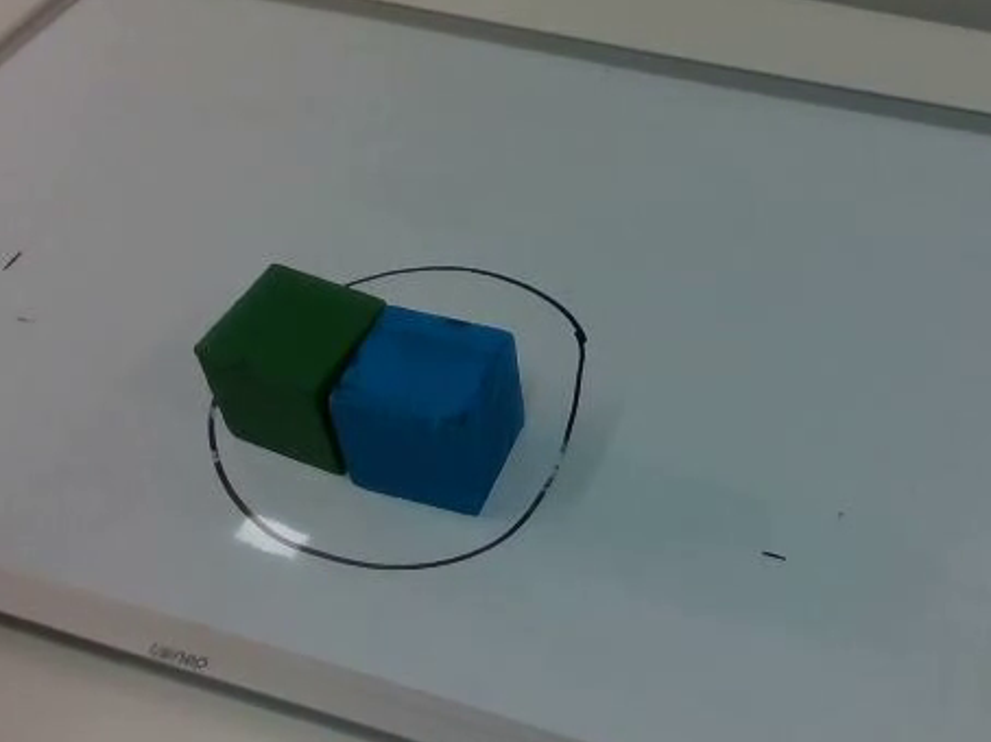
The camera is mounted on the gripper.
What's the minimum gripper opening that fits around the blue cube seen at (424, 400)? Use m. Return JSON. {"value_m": 0.070}
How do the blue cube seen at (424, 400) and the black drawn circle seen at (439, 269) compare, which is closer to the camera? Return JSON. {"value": "blue cube"}
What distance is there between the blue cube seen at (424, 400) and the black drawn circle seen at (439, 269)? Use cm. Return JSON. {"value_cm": 13.9}
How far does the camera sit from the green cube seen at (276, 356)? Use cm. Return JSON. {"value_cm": 46.9}
